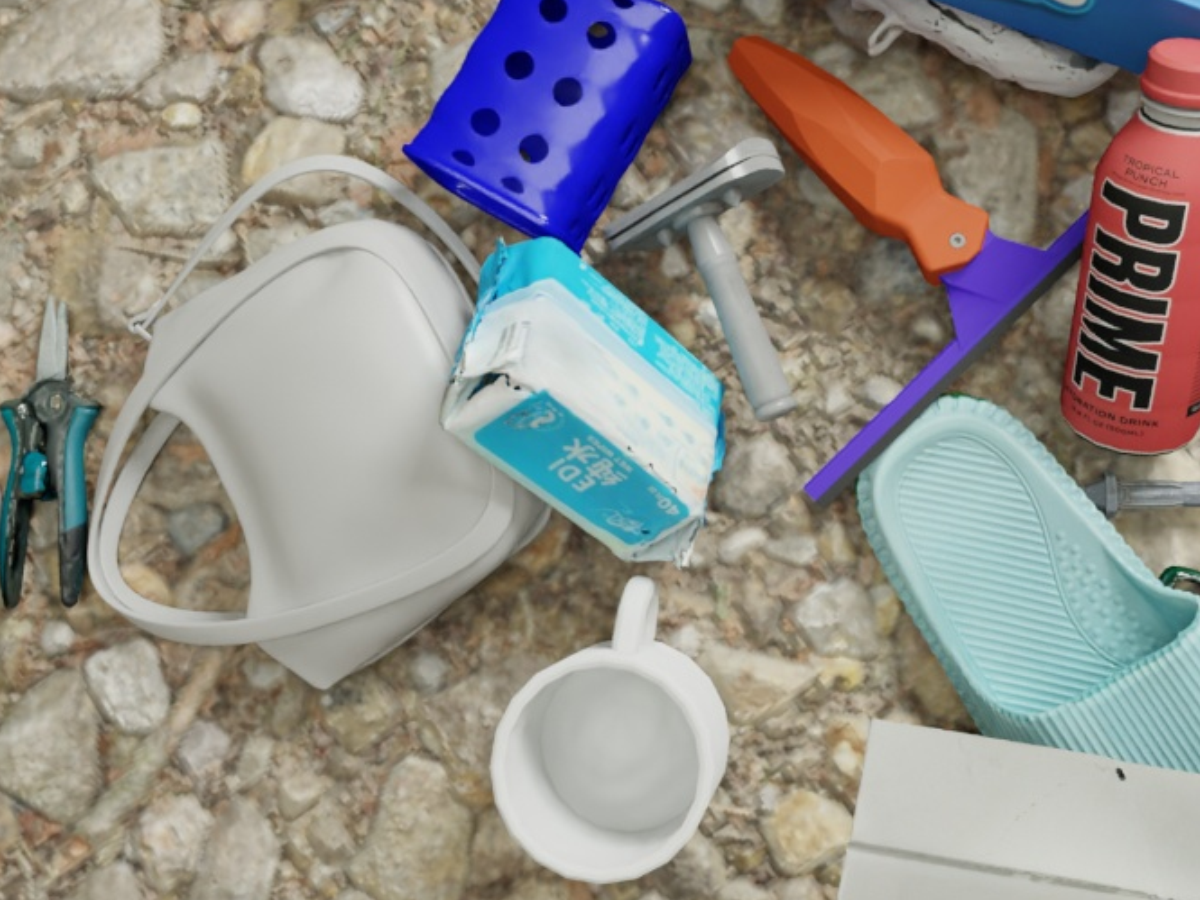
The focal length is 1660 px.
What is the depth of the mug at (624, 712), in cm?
71.7
